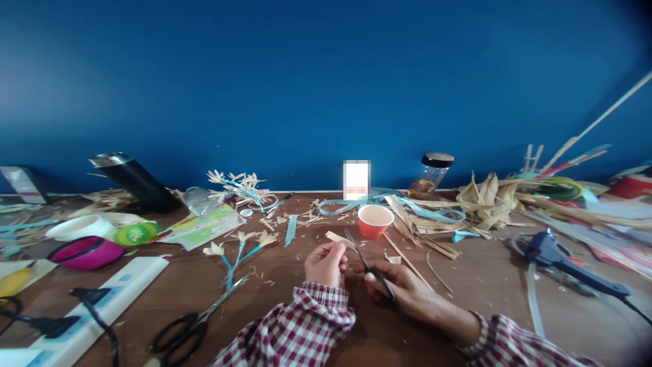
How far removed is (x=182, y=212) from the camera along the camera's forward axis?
464 millimetres

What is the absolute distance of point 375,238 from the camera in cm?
37.2

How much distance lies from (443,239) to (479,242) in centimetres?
8.1

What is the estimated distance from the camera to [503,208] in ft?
1.249

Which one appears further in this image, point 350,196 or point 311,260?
point 350,196

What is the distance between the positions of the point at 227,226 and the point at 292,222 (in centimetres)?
16.1

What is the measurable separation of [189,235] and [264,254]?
20.2cm

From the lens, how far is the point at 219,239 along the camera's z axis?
1.226ft

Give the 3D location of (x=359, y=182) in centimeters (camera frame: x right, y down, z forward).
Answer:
(9.1, -0.7, 47.2)

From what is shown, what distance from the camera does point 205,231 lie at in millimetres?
388

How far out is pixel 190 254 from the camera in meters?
0.341

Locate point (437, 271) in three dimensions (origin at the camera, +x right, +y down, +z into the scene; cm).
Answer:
(20.8, 22.1, 30.6)

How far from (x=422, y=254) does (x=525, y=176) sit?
45.0 cm

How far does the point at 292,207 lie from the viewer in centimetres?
47.6

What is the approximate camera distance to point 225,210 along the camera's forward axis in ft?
1.493

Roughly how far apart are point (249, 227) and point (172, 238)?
6.58 inches

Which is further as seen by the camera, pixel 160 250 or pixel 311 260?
pixel 160 250

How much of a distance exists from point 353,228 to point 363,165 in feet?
0.768

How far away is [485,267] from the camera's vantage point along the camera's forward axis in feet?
1.022

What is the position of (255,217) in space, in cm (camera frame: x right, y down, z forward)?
(-20.5, 12.2, 44.5)
